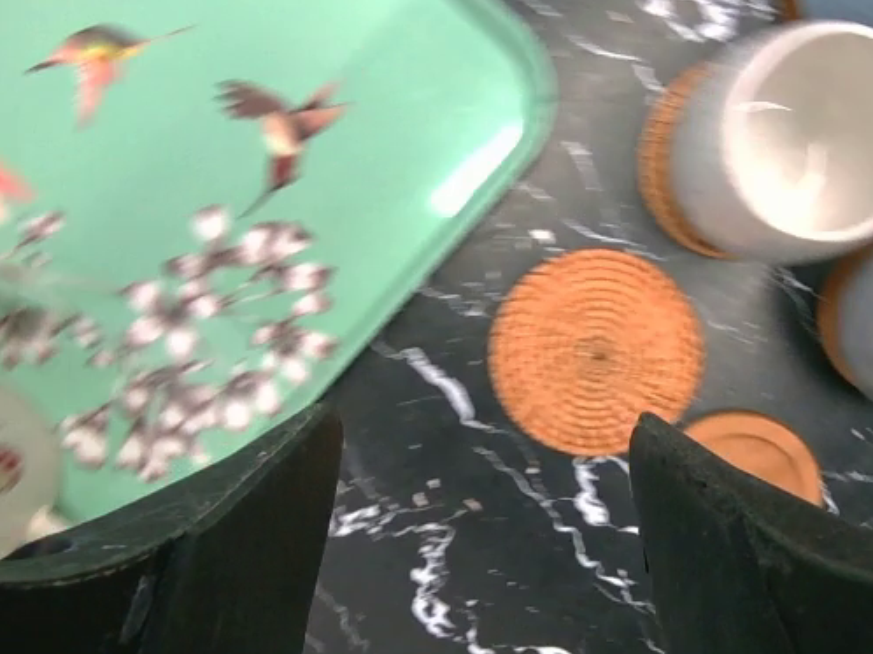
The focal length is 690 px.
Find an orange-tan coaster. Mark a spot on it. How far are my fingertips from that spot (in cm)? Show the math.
Where the fingertips would meet: at (480, 421), depth ~ 14.9 cm
Orange-tan coaster: at (596, 342), depth ~ 35.1 cm
Forward = object depth - fingertip depth = 35.1 - 14.9 = 20.2 cm
Right of the fingertips ~ 5.7 cm
Down from the fingertips ~ -1.4 cm
Straight-line distance = sqrt(forward**2 + right**2 + down**2) = sqrt(20.2**2 + 5.7**2 + (-1.4)**2) = 21.0 cm
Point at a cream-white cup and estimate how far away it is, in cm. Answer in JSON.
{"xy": [810, 137], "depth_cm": 31.3}
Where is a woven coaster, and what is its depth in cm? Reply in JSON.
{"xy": [651, 146], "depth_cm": 33.9}
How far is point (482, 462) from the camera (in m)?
0.367
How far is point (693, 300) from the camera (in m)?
0.351
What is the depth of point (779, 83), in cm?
29.4
